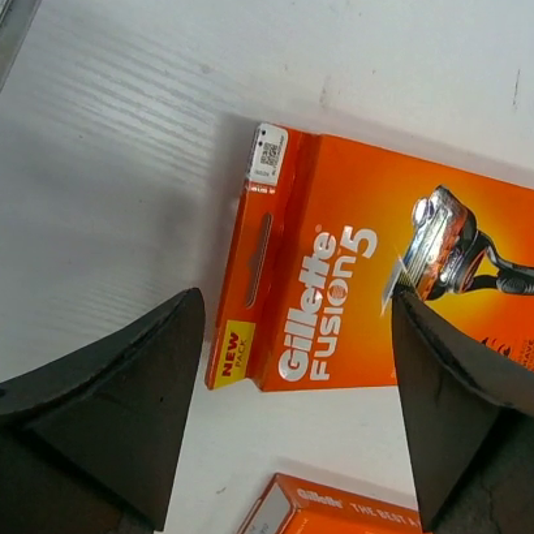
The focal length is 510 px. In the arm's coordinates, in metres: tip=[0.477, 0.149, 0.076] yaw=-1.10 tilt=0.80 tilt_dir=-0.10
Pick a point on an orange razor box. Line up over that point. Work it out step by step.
Orange razor box: at (343, 219)
Where the gripper would land: (252, 267)
Error right in the picture ≈ 0.035 m
Error up in the picture ≈ 0.015 m
Picture right, in the arm's axes = (cos(yaw), sin(yaw)) = (cos(-1.10), sin(-1.10)) = (0.454, -0.891)
Picture up, in the arm's axes = (-sin(yaw), cos(yaw)) = (0.891, 0.454)
Move = error right · picture right + error up · picture up = 0.035 · (0.454, -0.891) + 0.015 · (0.891, 0.454) = (0.029, -0.024) m
Goal = tip + move = (0.477, 0.149) + (0.029, -0.024) = (0.506, 0.125) m
Distance to move = √(0.029² + (-0.024)²) = 0.038 m
Lined up to begin with (within 0.02 m)? 0.038 ≥ 0.02, so no
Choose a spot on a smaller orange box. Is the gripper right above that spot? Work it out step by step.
Smaller orange box: at (297, 515)
Where the gripper would land: (252, 267)
Error right in the picture ≈ 0.019 m
Error up in the picture ≈ -0.116 m
Picture right, in the arm's axes = (cos(yaw), sin(yaw)) = (cos(-1.10), sin(-1.10)) = (0.454, -0.891)
Picture up, in the arm's axes = (-sin(yaw), cos(yaw)) = (0.891, 0.454)
Move = error right · picture right + error up · picture up = 0.019 · (0.454, -0.891) + (-0.116) · (0.891, 0.454) = (-0.095, -0.070) m
Goal = tip + move = (0.477, 0.149) + (-0.095, -0.070) = (0.382, 0.079) m
Distance to move = √((-0.095)² + (-0.070)²) = 0.118 m
Lined up (within 0.02 m)? 0.118 ≥ 0.02, so no
